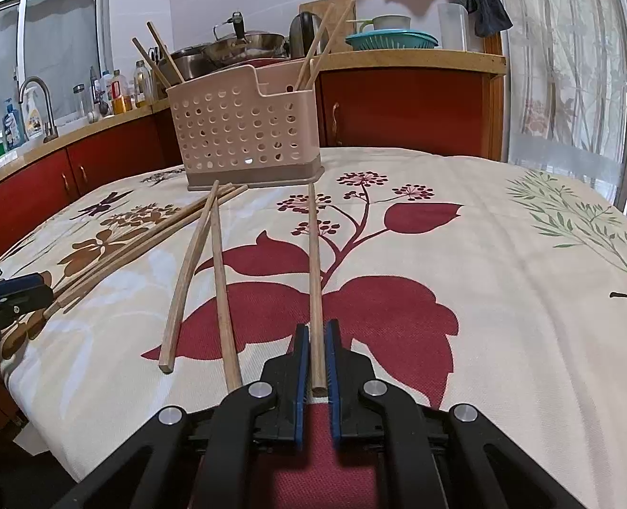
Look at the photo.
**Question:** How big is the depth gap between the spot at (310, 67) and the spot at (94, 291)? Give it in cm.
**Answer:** Around 10.3 cm deeper.

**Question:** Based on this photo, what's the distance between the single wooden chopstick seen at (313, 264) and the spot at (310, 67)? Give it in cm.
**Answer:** Close to 24.4 cm.

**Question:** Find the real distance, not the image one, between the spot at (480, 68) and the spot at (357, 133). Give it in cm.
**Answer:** About 31.3 cm.

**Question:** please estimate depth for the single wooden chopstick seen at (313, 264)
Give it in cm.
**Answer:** Roughly 17.8 cm from the viewpoint.

